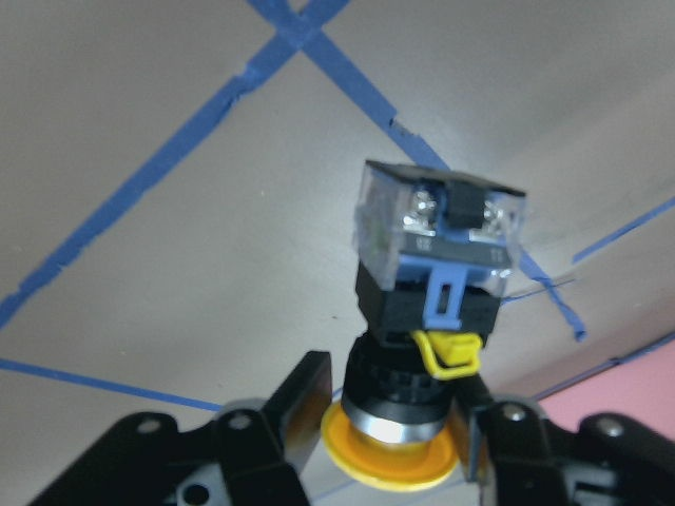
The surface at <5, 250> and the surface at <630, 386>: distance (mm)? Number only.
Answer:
534
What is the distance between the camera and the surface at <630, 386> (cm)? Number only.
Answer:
49
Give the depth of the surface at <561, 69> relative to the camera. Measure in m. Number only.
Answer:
0.20
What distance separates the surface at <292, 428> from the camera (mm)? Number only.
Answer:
111
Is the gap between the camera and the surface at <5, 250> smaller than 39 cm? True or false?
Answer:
true
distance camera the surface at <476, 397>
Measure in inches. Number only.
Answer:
5
